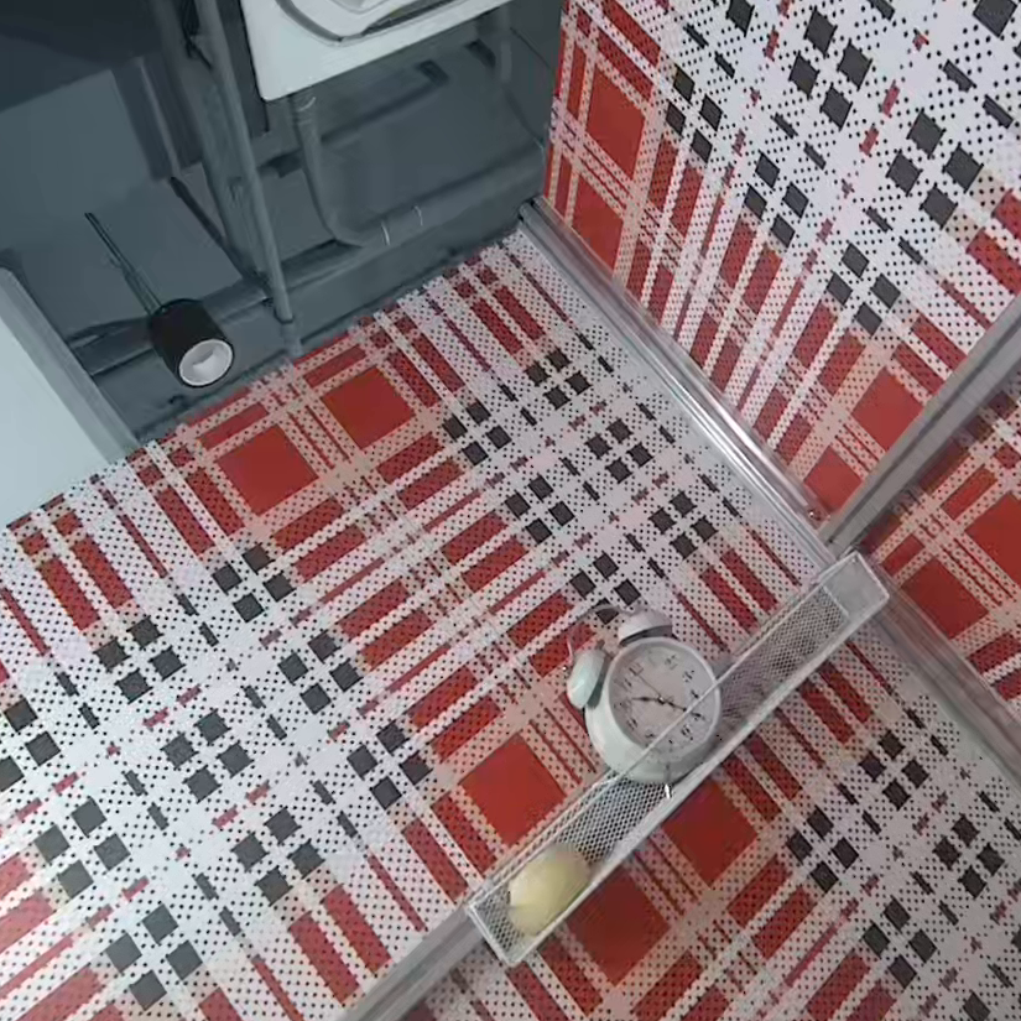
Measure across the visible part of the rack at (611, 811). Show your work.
Real size ~ 44.9 cm
Opposite edges: (484, 939), (866, 562)
Size in the image = sqrt((866 - 484)**2 + (939 - 562)**2) = 537 px
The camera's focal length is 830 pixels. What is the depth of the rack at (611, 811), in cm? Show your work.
Depth = focal length * real size / size in the image = 830 * 44.9 / 537 = 69.4 cm
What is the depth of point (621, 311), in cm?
93.3
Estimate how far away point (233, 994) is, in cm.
65.8
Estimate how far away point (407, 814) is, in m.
0.72
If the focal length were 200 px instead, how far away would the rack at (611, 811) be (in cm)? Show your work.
Depth = focal length * real size / size in the image = 200 * 44.9 / 537 = 16.7 cm
